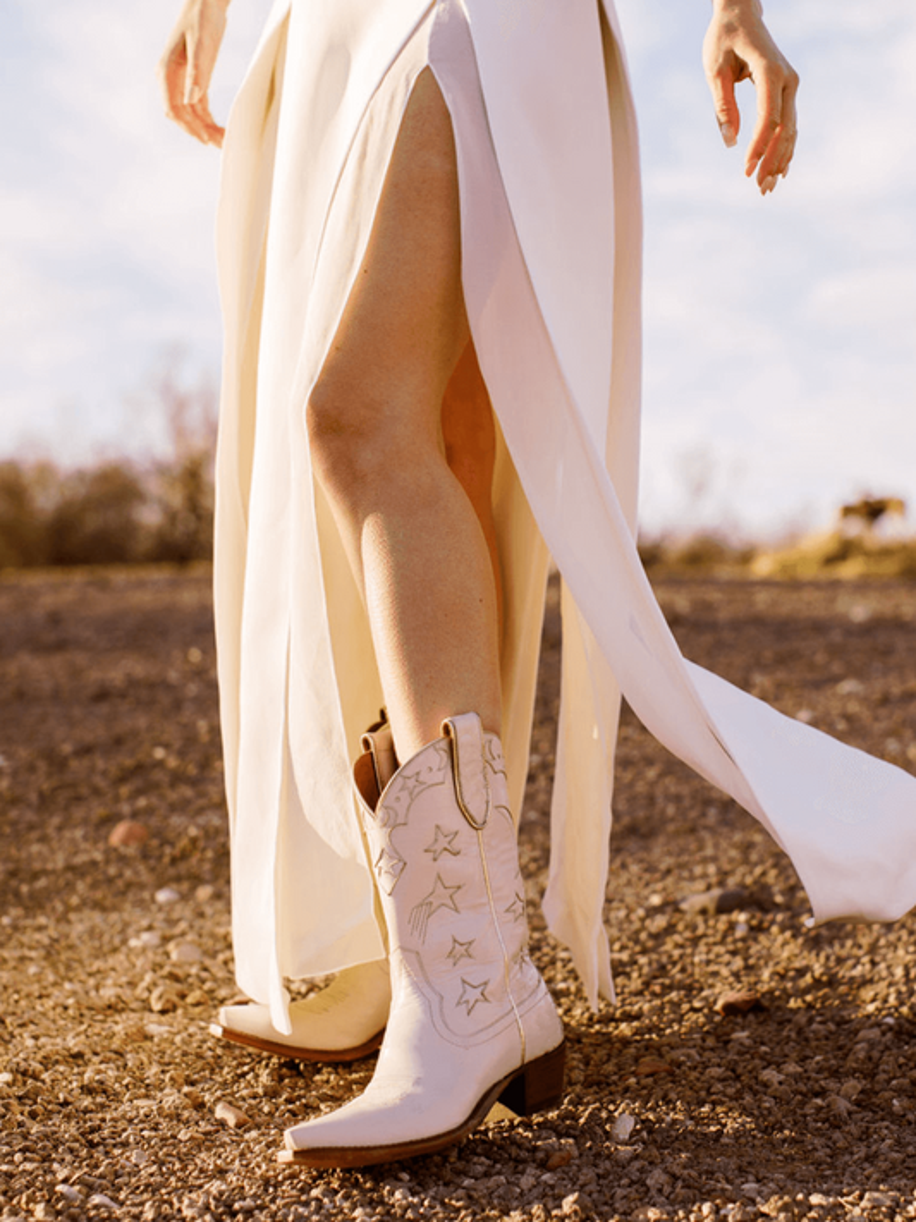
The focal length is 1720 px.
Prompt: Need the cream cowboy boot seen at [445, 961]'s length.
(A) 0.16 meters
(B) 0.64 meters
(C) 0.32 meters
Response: (C) 0.32 meters

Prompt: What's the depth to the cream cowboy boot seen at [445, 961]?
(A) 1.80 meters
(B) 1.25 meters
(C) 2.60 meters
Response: (B) 1.25 meters

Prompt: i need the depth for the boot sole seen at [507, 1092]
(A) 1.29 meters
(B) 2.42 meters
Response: (A) 1.29 meters

